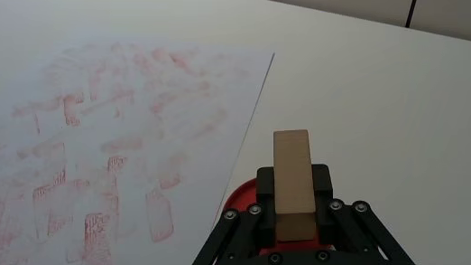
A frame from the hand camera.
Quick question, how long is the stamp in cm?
4.9 cm
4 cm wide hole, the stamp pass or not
Yes
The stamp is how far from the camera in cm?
15.6 cm
